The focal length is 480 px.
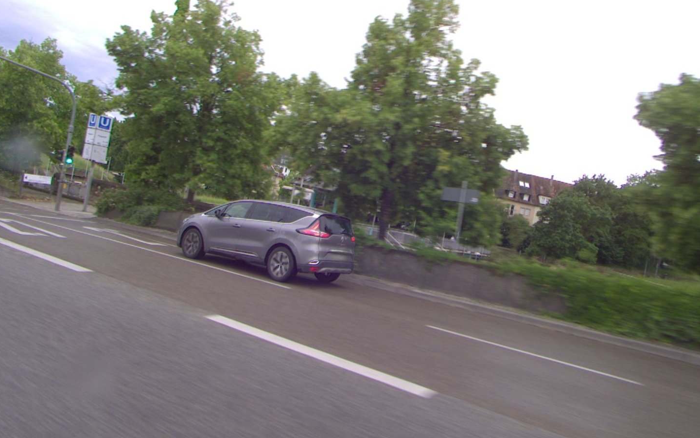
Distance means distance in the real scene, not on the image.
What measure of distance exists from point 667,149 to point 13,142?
3094cm

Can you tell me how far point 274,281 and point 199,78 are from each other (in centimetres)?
1067

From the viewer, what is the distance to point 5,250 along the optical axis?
8517 millimetres

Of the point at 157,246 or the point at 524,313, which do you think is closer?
the point at 524,313

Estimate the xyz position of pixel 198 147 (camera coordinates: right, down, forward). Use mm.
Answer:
(-5964, -2722, 19157)

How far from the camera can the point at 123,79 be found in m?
19.3

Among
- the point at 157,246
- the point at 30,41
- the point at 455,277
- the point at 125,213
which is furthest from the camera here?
the point at 30,41

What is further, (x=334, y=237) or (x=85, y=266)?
(x=334, y=237)

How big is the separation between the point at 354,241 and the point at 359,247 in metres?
0.21

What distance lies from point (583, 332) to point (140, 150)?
57.8ft

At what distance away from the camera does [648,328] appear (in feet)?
30.0

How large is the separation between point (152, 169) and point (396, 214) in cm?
1071

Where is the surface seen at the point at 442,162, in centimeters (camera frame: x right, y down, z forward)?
(262, -152, 1339)

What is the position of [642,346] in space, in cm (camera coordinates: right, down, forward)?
(546, 229, 874)

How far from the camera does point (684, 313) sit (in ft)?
29.0

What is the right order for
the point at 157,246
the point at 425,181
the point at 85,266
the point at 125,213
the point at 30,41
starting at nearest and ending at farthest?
the point at 85,266 → the point at 157,246 → the point at 425,181 → the point at 125,213 → the point at 30,41

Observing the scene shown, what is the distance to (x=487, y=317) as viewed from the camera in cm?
988

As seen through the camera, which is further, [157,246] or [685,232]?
[157,246]

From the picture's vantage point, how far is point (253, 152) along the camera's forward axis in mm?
19200

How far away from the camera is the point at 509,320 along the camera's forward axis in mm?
10048

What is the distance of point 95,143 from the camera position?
79.5 ft

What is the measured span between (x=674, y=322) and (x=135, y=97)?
715 inches

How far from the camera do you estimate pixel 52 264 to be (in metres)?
7.88
